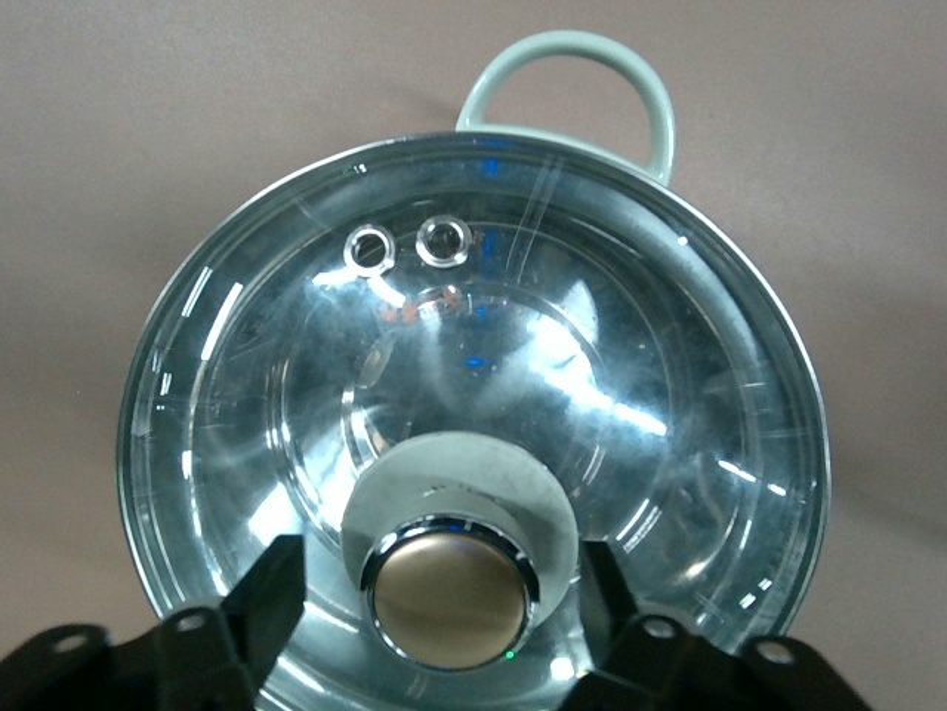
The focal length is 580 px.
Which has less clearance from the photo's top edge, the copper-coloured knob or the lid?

the lid

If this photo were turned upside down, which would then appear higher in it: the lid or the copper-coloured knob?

the copper-coloured knob

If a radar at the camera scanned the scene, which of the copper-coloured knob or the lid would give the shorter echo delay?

the copper-coloured knob

